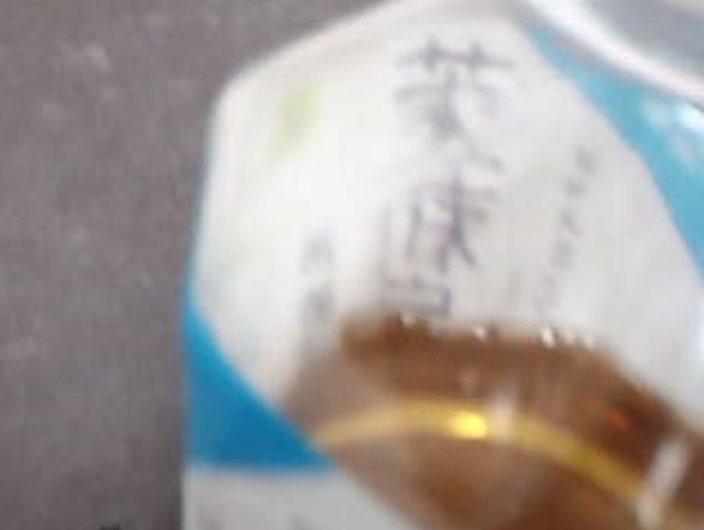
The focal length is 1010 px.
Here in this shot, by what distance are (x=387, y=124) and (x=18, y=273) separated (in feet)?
0.487

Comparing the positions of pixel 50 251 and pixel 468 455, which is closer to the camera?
pixel 468 455

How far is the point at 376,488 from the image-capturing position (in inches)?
4.73

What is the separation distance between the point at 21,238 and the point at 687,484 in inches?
8.95

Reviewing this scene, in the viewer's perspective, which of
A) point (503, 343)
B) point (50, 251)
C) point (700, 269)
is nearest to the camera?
point (503, 343)

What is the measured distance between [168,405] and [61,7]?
7.50 inches

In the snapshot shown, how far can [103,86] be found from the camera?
36.7 cm

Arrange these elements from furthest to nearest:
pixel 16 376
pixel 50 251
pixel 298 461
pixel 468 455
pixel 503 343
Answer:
1. pixel 50 251
2. pixel 16 376
3. pixel 503 343
4. pixel 468 455
5. pixel 298 461

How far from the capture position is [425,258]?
0.520 ft

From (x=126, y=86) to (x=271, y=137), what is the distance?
8.00 inches

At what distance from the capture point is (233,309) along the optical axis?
0.141m

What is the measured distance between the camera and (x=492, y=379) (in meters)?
0.140

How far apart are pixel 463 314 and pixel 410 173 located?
0.115 ft

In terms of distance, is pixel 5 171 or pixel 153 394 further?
pixel 5 171

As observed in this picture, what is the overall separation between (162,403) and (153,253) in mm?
56

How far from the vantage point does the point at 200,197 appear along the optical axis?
1.093ft

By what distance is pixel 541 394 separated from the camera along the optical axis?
141 millimetres

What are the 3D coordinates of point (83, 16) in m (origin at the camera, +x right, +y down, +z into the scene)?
(-0.096, -0.090, 0.397)

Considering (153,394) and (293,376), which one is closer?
(293,376)

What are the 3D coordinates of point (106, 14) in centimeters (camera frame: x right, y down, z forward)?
(-8.9, -9.2, 40.0)

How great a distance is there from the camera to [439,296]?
0.500 feet

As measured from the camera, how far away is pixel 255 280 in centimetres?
14.6

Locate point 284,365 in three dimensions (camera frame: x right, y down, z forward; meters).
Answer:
(-0.009, 0.013, 0.135)
